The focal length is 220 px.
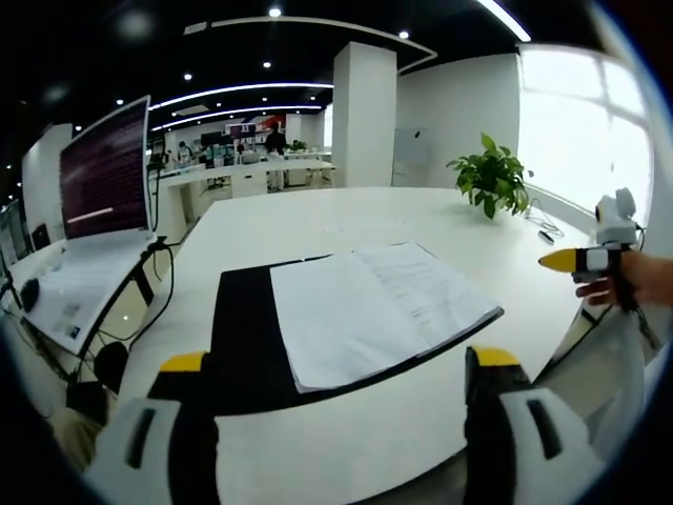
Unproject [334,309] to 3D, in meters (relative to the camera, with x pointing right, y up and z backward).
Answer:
(-0.006, -0.092, -0.347)

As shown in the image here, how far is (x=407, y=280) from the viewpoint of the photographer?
41.0cm

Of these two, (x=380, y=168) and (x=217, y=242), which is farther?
(x=380, y=168)

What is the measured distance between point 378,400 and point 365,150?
9.997 feet

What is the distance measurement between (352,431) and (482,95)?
10.946ft

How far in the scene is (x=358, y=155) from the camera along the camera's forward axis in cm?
279.8

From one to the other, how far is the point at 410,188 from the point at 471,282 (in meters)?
1.00

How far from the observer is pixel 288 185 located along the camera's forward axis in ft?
15.64

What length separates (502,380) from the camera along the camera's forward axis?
2.26 inches

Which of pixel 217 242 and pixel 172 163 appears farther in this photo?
pixel 172 163

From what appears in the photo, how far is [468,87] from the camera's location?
200.2 centimetres

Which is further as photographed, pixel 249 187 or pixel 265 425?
pixel 249 187

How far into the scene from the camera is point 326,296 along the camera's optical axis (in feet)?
1.24

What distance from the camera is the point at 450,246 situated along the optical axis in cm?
57.1

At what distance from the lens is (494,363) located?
0.229 feet

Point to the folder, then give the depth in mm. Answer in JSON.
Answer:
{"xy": [347, 309], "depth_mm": 346}

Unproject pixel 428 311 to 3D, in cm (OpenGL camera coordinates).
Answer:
(14.5, -9.7, -32.9)

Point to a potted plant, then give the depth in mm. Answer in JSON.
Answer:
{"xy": [494, 179], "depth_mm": 722}

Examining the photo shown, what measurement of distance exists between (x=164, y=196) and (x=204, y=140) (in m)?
3.75
